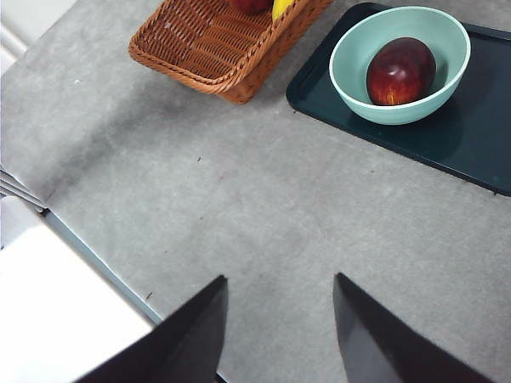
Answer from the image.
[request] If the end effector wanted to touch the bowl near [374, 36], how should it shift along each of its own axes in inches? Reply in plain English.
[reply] 3.7 inches to the right, 3.2 inches up and 12.2 inches forward in the gripper frame.
